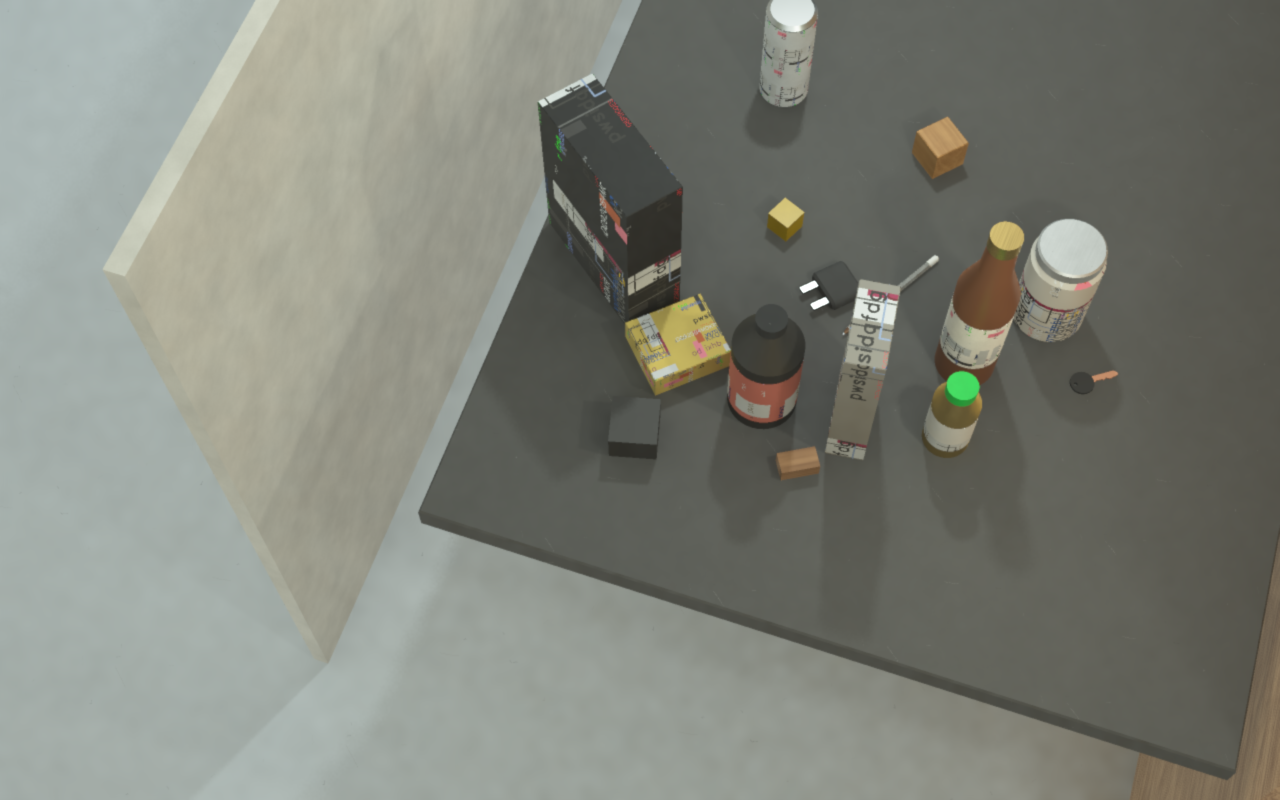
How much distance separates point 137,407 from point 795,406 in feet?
3.649

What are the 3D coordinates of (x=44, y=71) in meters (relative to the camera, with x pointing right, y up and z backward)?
(-0.931, 0.513, -2.661)

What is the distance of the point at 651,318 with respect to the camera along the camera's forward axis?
1697mm

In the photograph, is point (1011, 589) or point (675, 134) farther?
point (675, 134)

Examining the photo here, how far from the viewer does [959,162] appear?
1809mm

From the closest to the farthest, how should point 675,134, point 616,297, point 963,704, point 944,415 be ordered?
1. point 944,415
2. point 616,297
3. point 675,134
4. point 963,704

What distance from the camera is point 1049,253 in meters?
1.617

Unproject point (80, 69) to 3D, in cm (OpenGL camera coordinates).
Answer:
(-87.5, 51.7, -266.2)

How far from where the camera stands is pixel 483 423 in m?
1.679

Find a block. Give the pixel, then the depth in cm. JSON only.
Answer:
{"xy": [634, 427], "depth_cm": 163.9}

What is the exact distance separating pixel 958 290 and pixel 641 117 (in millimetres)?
447

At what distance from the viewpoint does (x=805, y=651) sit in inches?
87.33

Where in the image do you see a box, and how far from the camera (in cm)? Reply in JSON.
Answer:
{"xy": [678, 344], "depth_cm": 168.3}

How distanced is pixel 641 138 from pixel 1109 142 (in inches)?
22.11

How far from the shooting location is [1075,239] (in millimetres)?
1624

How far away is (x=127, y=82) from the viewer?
2650mm

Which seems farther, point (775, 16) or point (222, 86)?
point (775, 16)

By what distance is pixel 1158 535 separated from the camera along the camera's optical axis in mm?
1620

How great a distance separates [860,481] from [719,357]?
0.184 m
